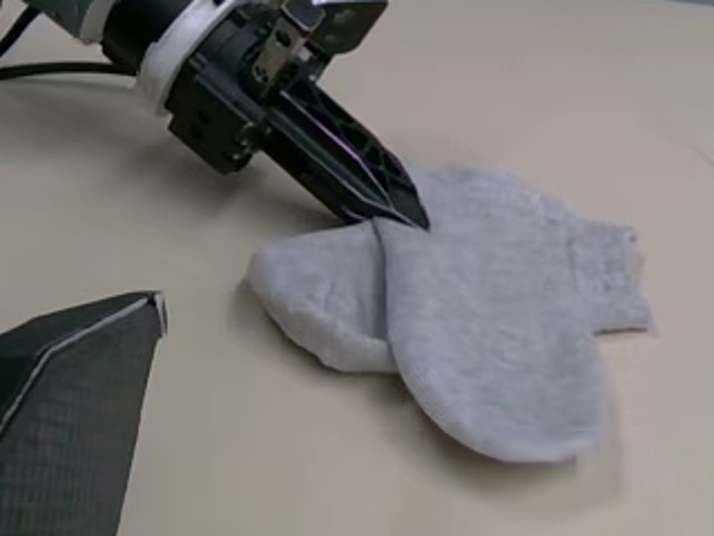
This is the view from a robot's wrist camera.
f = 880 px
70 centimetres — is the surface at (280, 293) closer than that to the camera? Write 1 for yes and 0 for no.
1

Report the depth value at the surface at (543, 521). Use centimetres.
24.9 centimetres

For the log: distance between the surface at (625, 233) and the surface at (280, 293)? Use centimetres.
16.9 centimetres

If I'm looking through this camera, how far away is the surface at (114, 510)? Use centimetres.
9.2 centimetres

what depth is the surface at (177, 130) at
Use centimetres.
32.3 centimetres

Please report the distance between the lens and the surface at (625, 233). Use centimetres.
37.8 centimetres

